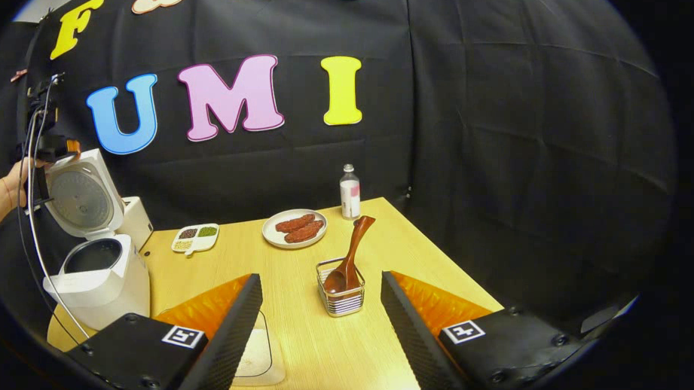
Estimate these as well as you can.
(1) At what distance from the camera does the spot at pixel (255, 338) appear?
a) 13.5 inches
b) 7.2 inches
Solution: a
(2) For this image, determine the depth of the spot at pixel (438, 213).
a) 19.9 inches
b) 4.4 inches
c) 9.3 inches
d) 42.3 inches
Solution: d
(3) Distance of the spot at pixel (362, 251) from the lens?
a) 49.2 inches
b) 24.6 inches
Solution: b
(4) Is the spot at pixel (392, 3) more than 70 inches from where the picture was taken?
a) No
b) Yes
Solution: a
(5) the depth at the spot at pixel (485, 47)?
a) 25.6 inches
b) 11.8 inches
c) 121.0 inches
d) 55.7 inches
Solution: a
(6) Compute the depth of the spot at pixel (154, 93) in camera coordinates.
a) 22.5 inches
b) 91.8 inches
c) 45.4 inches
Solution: a
